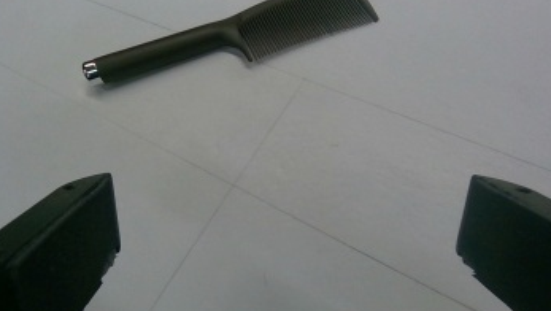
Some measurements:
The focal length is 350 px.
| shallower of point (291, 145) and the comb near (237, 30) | Point (291, 145) |
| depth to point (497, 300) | 17.1 cm |
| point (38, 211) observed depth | 6.8 cm |
